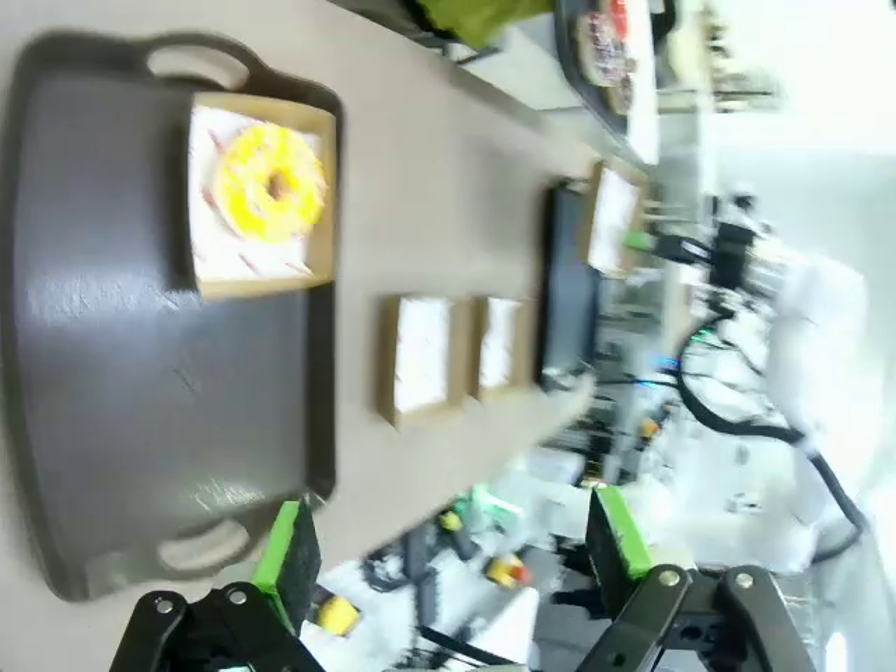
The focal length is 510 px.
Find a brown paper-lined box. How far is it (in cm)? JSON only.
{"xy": [396, 308], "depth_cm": 52.5}
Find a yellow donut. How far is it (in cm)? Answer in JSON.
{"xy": [269, 185], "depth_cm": 35.1}
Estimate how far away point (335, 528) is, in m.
0.506
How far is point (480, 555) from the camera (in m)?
1.089
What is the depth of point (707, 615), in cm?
8.5
